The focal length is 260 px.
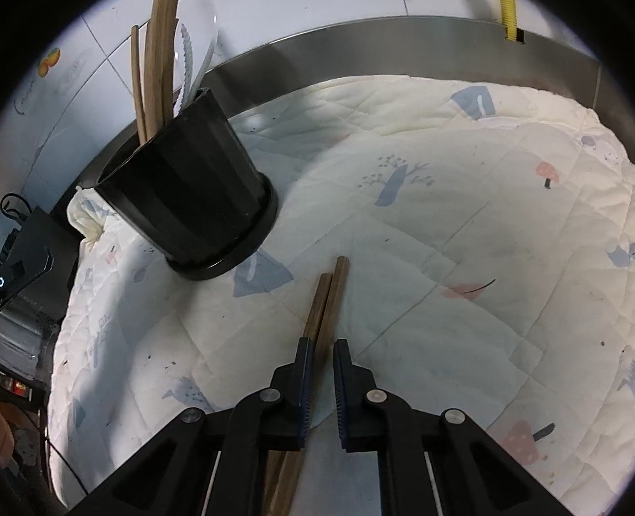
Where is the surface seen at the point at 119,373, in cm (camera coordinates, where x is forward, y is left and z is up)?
(16.1, 18.0, -10.0)

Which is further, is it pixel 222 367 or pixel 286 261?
pixel 286 261

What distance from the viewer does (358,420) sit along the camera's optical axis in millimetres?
66

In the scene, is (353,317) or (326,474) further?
(353,317)

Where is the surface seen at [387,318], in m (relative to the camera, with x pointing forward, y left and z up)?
(0.128, -0.037, -0.031)

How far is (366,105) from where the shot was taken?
21.4 cm

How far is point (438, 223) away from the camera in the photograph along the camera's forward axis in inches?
5.86

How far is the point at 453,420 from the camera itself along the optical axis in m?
0.058

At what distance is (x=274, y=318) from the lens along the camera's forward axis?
14.8 cm

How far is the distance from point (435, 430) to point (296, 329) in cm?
9.5

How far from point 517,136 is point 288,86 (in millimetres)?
231

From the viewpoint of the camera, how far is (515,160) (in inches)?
6.08

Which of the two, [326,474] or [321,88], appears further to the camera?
[321,88]

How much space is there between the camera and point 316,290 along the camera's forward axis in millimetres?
150

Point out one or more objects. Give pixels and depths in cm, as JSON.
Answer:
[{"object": "holder", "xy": [187, 198], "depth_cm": 13.4}]

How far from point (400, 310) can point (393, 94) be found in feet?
0.667

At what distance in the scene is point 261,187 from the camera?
0.189 meters

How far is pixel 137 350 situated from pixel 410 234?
0.761ft
